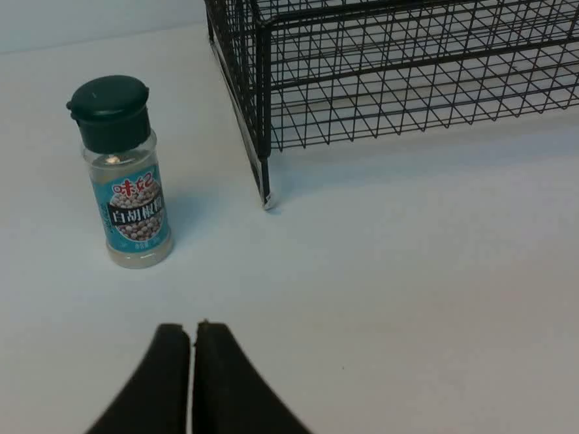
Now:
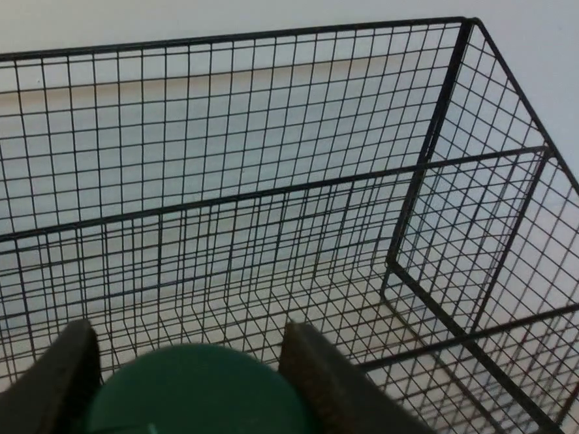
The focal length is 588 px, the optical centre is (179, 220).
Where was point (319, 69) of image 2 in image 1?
out of view
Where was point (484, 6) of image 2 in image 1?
out of view
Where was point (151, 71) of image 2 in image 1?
out of view
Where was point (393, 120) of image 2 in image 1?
out of view
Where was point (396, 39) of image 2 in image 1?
out of view
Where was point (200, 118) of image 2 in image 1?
out of view
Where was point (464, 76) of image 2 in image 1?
out of view
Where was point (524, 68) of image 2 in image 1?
out of view
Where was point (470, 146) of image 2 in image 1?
out of view
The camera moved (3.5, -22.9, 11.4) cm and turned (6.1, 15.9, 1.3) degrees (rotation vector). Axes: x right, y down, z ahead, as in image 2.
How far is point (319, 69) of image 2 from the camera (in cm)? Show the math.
Same point in image 1: out of view, so can't triangulate
Depth by eye ~ 40.8 cm
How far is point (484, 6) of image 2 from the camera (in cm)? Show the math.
Same point in image 1: out of view, so can't triangulate
Depth by eye ~ 42.7 cm
